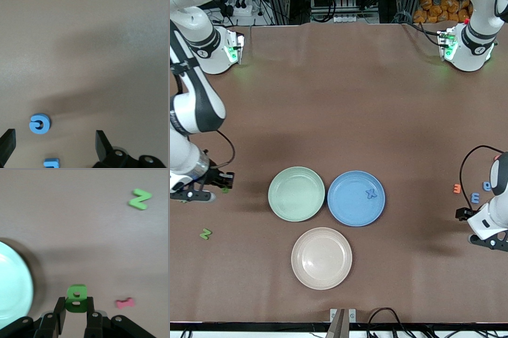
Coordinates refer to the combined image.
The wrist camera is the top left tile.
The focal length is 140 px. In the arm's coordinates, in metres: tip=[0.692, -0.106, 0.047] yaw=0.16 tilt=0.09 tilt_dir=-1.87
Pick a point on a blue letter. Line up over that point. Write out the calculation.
Blue letter: pixel (39, 123)
Going straight down, the gripper lands at: (59, 119)
Offset right in the image ≈ -0.031 m
Offset up in the image ≈ -0.005 m
Image right, in the arm's axes = (cos(yaw), sin(yaw)) = (cos(0.16), sin(0.16)) = (0.987, 0.159)
Image up, in the arm's axes = (-sin(yaw), cos(yaw)) = (-0.159, 0.987)
Move = offset right × image right + offset up × image up = -0.031 × (0.987, 0.159) + (-0.005) × (-0.159, 0.987) = (-0.030, -0.010) m
Goal = tip + move = (0.692, -0.106) + (-0.030, -0.010) = (0.662, -0.116) m
Distance to move = √((-0.030)² + (-0.010)²) = 0.032 m
Already lined up (within 0.02 m)? 0.032 ≥ 0.02, so no
